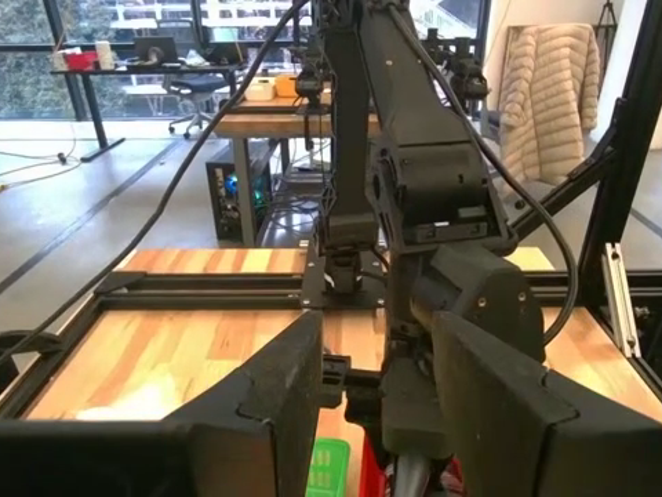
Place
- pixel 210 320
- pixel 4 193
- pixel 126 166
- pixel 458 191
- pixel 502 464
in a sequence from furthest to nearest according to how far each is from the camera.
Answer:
pixel 126 166 → pixel 4 193 → pixel 210 320 → pixel 458 191 → pixel 502 464

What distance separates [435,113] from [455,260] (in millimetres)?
110

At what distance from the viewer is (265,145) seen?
9.134 ft

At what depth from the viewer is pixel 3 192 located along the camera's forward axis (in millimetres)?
3573

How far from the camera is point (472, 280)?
235mm

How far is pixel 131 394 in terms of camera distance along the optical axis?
1.737 feet

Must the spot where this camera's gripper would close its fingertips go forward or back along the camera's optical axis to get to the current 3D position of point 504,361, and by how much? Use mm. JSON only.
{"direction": "back", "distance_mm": 32}

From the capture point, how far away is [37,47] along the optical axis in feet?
14.35

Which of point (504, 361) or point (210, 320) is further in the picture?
point (210, 320)

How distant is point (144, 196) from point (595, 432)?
3.73 meters

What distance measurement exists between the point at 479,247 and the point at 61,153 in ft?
16.27

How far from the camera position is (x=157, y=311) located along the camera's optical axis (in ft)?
2.22

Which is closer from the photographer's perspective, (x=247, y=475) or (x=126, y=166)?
(x=247, y=475)

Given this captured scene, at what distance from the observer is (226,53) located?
4.23 meters

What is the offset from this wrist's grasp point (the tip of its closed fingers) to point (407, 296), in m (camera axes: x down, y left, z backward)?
(0.012, -0.039, -0.194)

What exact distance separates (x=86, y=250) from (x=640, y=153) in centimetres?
286.7

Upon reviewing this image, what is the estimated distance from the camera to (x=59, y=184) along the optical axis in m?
3.74

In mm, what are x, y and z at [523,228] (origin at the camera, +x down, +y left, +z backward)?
(-27, -258, -590)

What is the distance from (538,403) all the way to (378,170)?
24.8 centimetres

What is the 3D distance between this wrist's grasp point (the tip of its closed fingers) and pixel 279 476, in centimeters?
5.4

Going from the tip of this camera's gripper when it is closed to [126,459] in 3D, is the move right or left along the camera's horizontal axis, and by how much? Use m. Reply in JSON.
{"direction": "left", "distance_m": 0.029}

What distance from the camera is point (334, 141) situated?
52.9 centimetres

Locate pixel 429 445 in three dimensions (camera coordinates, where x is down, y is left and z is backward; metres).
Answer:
(0.122, -0.062, -0.274)

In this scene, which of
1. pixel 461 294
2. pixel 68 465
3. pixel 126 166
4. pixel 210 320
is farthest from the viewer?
pixel 126 166

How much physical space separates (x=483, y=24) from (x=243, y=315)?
3.77 metres

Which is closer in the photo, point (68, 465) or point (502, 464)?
point (68, 465)

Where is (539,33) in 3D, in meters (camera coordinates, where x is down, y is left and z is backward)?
(-1.292, -1.260, -2.646)
